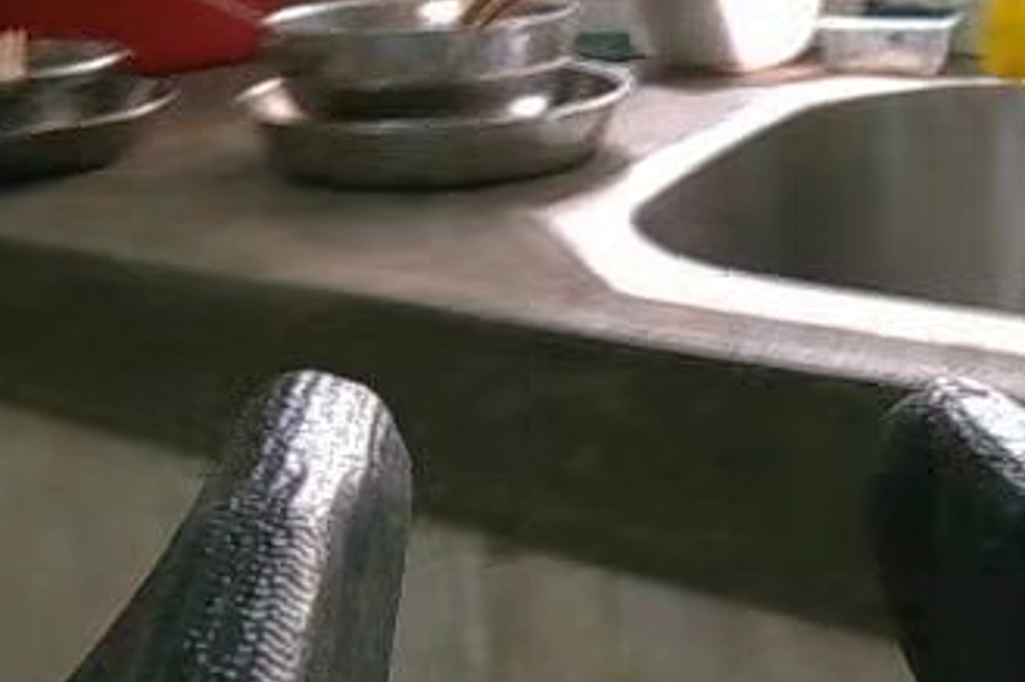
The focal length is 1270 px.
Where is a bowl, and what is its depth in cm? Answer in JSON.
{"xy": [755, 26], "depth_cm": 78.5}
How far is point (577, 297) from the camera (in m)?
0.401
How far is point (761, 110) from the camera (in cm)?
68.9
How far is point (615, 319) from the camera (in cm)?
37.9
